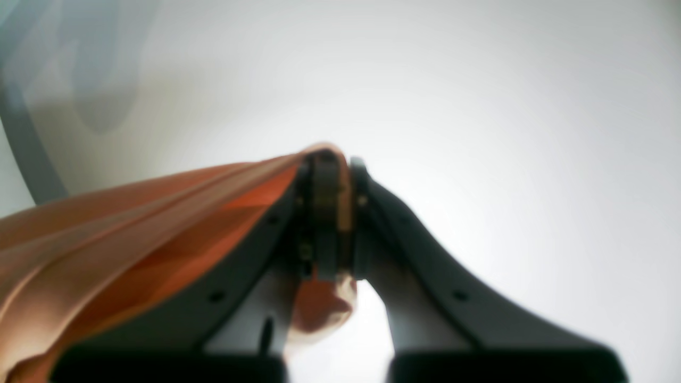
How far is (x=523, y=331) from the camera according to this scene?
0.165 ft

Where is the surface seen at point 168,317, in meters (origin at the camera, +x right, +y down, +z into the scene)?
(-0.032, 0.023, 0.053)

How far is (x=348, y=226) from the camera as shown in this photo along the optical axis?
97 mm

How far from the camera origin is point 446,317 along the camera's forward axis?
5.4 centimetres

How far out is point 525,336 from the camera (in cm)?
4.9

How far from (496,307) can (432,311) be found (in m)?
0.012

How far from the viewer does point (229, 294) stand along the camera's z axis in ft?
0.196

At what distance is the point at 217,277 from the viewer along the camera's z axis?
6.5 cm

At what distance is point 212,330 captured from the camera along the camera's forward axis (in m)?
0.051

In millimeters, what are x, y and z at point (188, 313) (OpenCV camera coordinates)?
(-29, 23, 55)

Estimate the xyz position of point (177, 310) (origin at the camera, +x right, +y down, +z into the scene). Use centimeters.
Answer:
(-3.1, 2.3, 5.5)

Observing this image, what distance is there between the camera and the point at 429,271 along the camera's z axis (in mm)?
65

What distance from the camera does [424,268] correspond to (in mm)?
66

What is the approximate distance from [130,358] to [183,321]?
0.046 feet
